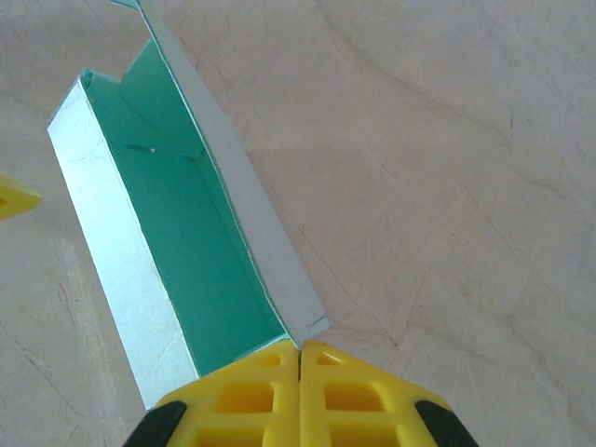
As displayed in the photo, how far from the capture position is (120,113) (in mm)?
179

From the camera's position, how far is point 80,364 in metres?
0.225

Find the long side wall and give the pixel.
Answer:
(233, 214)

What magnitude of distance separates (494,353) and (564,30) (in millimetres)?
293

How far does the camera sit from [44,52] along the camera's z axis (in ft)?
0.949

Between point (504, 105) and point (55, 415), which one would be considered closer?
point (55, 415)

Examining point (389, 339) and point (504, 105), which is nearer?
point (389, 339)

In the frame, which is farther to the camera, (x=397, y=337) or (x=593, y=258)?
(x=593, y=258)

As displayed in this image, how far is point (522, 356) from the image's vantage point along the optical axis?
0.240m

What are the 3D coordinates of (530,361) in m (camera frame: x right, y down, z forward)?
(0.156, 0.091, 0.239)

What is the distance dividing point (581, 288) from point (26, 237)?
1.268 feet

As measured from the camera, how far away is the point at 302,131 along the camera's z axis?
281mm

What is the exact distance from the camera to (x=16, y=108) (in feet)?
0.898

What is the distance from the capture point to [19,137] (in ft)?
0.877

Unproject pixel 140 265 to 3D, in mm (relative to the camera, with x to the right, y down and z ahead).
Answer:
(-62, 17, 147)

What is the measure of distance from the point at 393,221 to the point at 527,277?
102 mm

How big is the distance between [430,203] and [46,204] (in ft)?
0.900

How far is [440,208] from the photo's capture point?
26.8 centimetres
